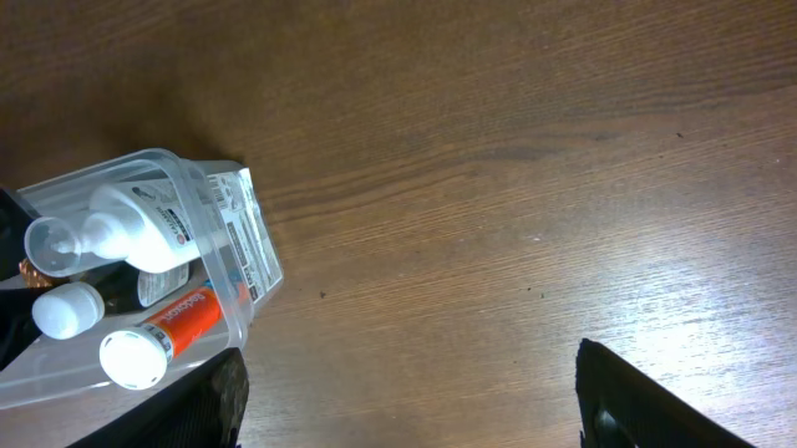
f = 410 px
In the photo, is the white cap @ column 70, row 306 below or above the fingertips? In the photo, the white cap @ column 70, row 306 is above the fingertips.
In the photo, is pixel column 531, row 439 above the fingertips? No.
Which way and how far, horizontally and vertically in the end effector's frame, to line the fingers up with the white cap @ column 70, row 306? Move 188 mm to the left and 69 mm down.
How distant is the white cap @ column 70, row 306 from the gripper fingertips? Estimated at 232 mm.
